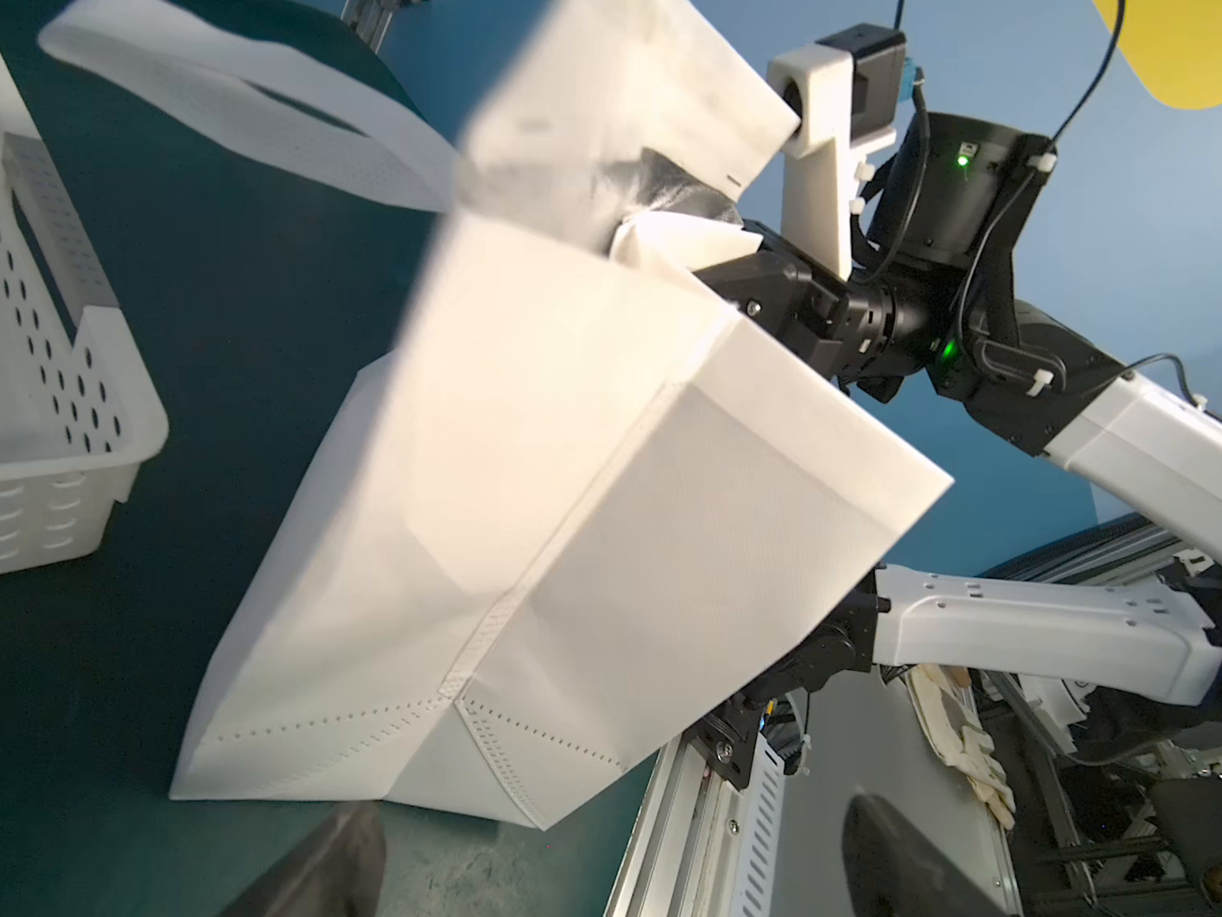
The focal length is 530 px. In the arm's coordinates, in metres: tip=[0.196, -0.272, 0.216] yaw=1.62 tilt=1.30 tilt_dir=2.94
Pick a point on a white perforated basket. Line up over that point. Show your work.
White perforated basket: at (14, 415)
Going straight down, the gripper lands at: (275, 912)
Offset right in the picture ≈ -0.166 m
Offset up in the picture ≈ 0.149 m
Picture right, in the arm's axes = (cos(yaw), sin(yaw)) = (cos(1.62), sin(1.62)) = (-0.049, 0.999)
Picture up, in the arm's axes = (-sin(yaw), cos(yaw)) = (-0.999, -0.049)
Move = offset right × picture right + offset up × picture up = -0.166 × (-0.049, 0.999) + 0.149 × (-0.999, -0.049) = (-0.141, -0.173) m
New position = tip + move = (0.196, -0.272) + (-0.141, -0.173) = (0.055, -0.445) m
Distance to move = √((-0.141)² + (-0.173)²) = 0.223 m
Lined up before the move (within 0.02 m)? 0.223 ≥ 0.02, so no
